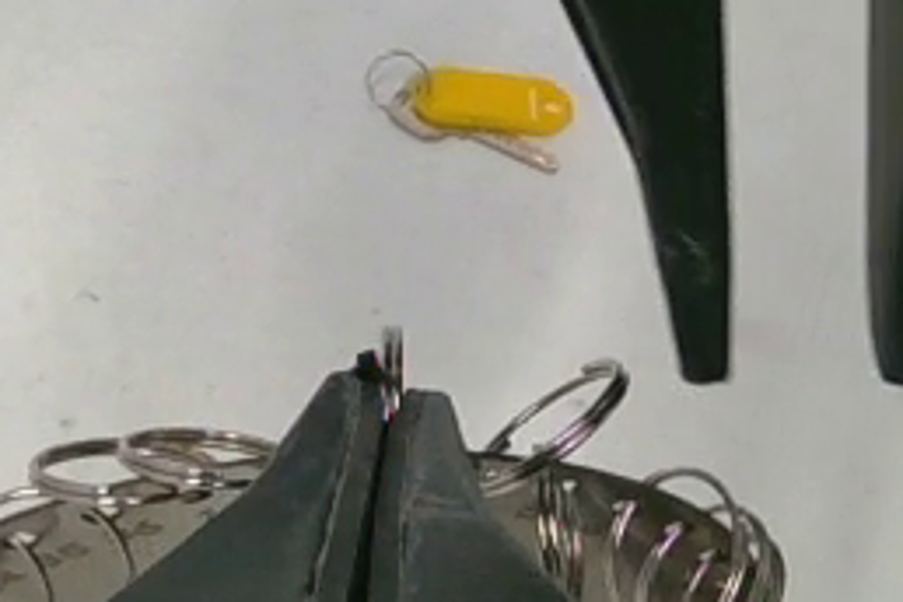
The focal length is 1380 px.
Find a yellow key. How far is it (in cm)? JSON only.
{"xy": [509, 103], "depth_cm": 41.0}
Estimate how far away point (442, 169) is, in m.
0.40
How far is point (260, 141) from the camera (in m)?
0.40
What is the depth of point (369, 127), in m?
0.41
